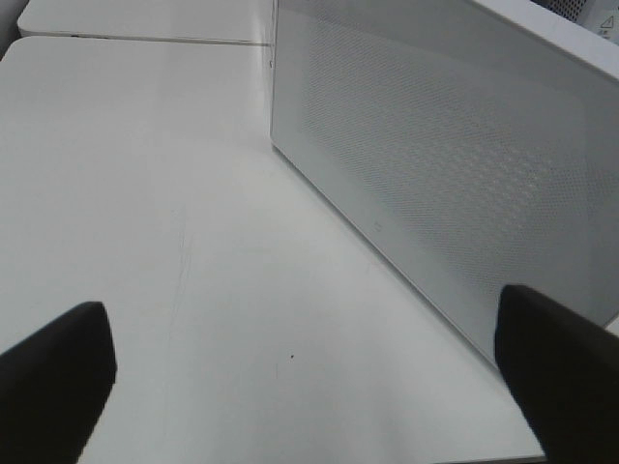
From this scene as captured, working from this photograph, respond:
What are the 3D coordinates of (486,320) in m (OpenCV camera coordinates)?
(0.133, 0.081, 0.356)

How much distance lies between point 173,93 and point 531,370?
0.559m

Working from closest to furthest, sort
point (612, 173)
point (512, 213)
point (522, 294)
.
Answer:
1. point (522, 294)
2. point (612, 173)
3. point (512, 213)

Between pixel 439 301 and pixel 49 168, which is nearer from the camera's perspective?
pixel 439 301

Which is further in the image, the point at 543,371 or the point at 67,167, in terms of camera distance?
the point at 67,167

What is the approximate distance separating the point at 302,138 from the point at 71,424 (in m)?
0.386

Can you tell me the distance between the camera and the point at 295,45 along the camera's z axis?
40.6 centimetres

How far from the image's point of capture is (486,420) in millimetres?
348

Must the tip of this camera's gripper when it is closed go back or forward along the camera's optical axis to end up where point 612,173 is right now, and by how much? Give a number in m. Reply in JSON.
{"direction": "forward", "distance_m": 0.113}

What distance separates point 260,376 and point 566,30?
0.972ft

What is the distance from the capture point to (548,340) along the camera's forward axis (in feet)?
0.325

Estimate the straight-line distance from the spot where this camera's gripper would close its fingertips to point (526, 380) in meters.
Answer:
0.051

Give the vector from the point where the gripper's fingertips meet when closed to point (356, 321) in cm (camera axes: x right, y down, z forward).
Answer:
(4.0, 6.0, 27.4)

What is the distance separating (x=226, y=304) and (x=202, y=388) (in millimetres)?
71

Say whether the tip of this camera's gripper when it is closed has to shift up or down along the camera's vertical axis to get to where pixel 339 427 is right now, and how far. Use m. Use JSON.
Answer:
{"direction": "down", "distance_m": 0.122}

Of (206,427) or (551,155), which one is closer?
(551,155)

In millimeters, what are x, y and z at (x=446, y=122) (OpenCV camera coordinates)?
(89, -57, 306)

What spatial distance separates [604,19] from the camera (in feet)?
1.334

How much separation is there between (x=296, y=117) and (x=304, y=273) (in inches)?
5.85

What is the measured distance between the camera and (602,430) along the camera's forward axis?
0.275 feet

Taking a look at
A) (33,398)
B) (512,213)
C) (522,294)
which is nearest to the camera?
(33,398)

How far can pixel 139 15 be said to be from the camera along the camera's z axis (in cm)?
70.9

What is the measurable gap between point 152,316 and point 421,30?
0.293 meters

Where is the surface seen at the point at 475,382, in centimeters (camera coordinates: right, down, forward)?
(12.8, 13.1, 36.7)

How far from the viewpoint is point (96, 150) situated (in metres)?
0.517

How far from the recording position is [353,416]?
0.345 meters

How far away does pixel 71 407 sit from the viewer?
3.97 inches
